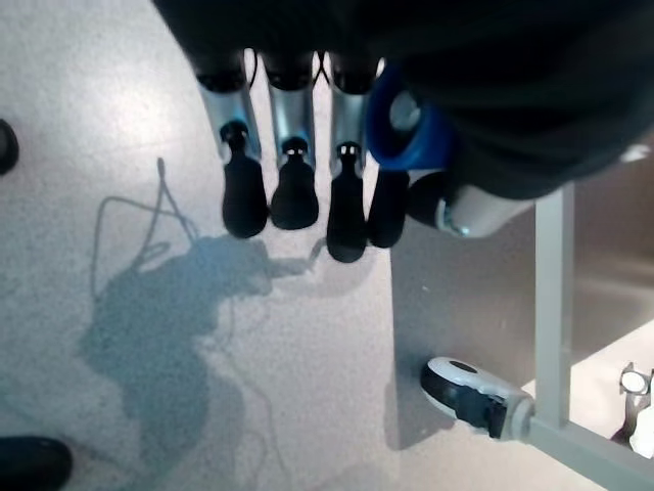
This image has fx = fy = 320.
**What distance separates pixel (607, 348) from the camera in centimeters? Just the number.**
94.0

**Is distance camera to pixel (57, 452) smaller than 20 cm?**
no

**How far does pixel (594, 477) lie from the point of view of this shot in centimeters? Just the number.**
36.0

